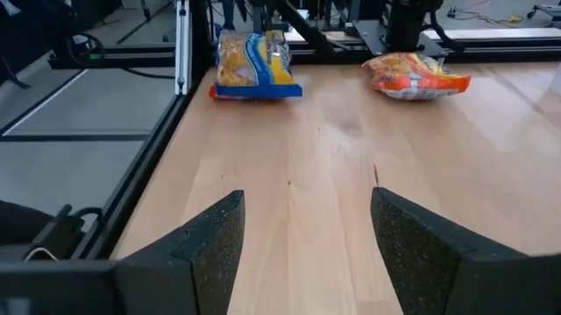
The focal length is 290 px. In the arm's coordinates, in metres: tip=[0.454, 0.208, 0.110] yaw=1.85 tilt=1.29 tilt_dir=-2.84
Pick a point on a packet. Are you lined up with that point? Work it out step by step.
Packet: pixel (409, 77)
Going straight down, the gripper lands: below the picture
Offset right in the picture ≈ 0.157 m
Offset up in the picture ≈ 0.291 m
Picture right, in the arm's axes = (cos(yaw), sin(yaw)) = (cos(1.85), sin(1.85)) = (-0.276, 0.961)
Picture up, in the arm's axes = (-sin(yaw), cos(yaw)) = (-0.961, -0.276)
Move = offset right * picture right + offset up * picture up = 0.157 * (-0.276, 0.961) + 0.291 * (-0.961, -0.276) = (-0.323, 0.071) m
New position = tip + move = (0.454, 0.208) + (-0.323, 0.071) = (0.131, 0.279) m
Length of the move = sqrt((-0.323)^2 + 0.071^2) = 0.331 m
Lined up (within 0.02 m)? 0.331 >= 0.02, so no
